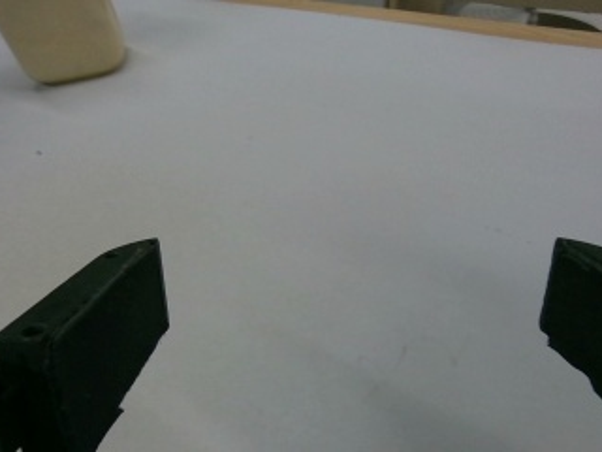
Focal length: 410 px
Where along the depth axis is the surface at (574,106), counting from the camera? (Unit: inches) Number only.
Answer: 10.1
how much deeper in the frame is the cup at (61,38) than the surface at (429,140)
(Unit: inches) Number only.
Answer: 3.2
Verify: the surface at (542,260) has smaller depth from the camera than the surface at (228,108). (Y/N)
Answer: Y
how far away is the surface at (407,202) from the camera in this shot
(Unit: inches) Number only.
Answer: 8.3
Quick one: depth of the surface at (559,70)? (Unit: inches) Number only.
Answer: 11.5
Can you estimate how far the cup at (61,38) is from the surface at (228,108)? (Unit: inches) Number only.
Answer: 6.1
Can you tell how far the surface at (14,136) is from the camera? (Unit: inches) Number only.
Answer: 11.9
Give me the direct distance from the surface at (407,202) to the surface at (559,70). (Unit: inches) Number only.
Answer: 7.4
